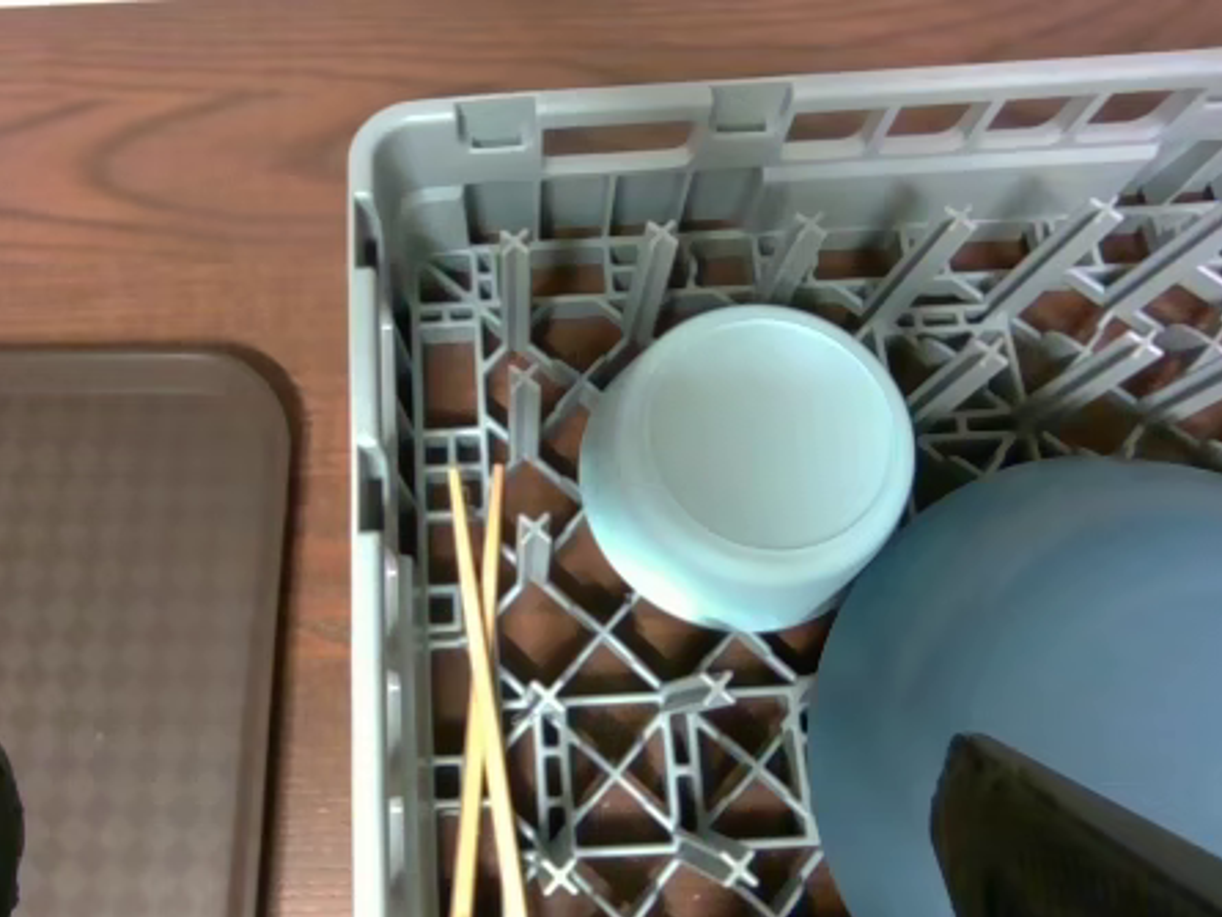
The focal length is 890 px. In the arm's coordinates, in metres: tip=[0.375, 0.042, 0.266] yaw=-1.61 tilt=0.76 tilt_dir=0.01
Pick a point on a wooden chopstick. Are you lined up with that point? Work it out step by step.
Wooden chopstick: at (484, 742)
Spot straight below the gripper: (514, 799)
Offset right in the picture: about -0.011 m
Offset up in the picture: about 0.021 m
Picture right, in the arm's axes = (cos(yaw), sin(yaw)) = (cos(-1.61), sin(-1.61)) = (-0.039, -0.999)
Picture up, in the arm's axes = (-sin(yaw), cos(yaw)) = (0.999, -0.039)
Move = offset right * picture right + offset up * picture up = -0.011 * (-0.039, -0.999) + 0.021 * (0.999, -0.039) = (0.021, 0.010) m
New position = tip + move = (0.375, 0.042) + (0.021, 0.010) = (0.396, 0.052) m
Length of the move = sqrt(0.021^2 + 0.010^2) = 0.023 m
Lined up (within 0.02 m)? 0.023 >= 0.02, so no
